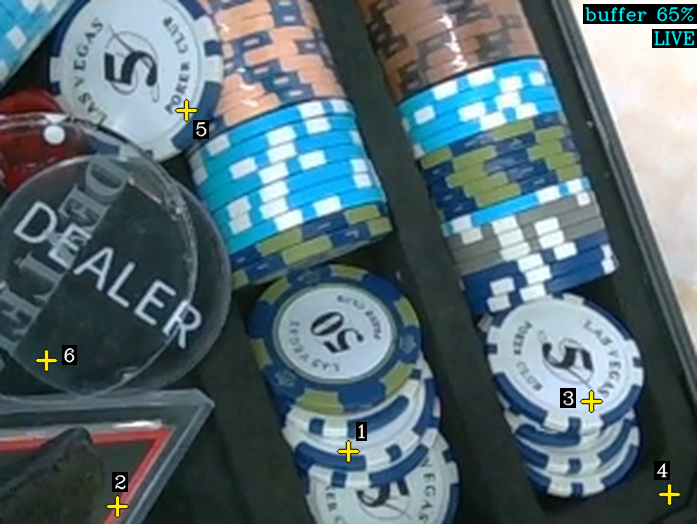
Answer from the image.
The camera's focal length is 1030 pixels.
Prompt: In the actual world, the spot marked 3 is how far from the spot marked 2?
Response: Around 11.1 centimetres.

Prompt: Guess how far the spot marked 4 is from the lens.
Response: Close to 25.1 centimetres.

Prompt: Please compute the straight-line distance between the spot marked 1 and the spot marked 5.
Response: Estimated: 8.1 centimetres.

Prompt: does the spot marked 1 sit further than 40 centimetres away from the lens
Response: no

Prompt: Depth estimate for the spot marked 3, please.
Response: 24.2 centimetres from the camera.

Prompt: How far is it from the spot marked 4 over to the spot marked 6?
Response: ~15.2 centimetres

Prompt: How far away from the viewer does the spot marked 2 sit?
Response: It's about 21.5 centimetres away.

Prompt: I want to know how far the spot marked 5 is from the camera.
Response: Close to 21.9 centimetres.

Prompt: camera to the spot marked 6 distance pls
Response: Close to 20.5 centimetres.

